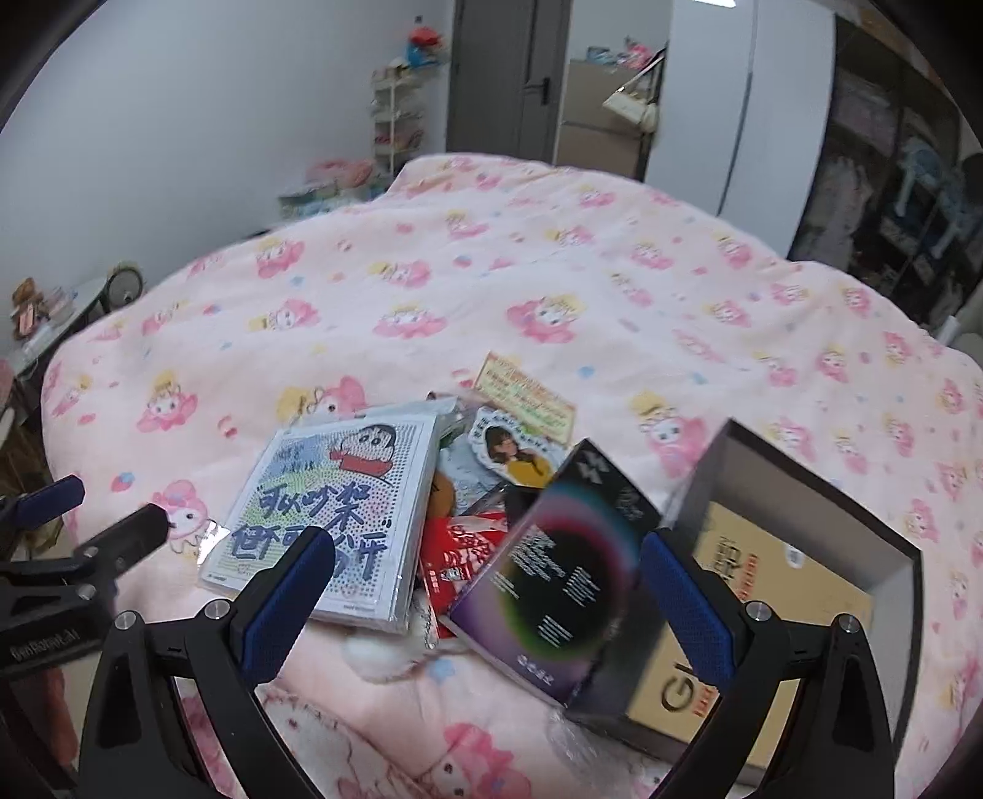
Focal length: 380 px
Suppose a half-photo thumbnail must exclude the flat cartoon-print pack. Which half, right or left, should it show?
right

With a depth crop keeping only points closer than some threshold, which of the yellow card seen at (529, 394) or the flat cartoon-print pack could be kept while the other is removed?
the flat cartoon-print pack

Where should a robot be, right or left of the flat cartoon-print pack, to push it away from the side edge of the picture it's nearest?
left

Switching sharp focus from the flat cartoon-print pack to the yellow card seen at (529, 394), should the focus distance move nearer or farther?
farther

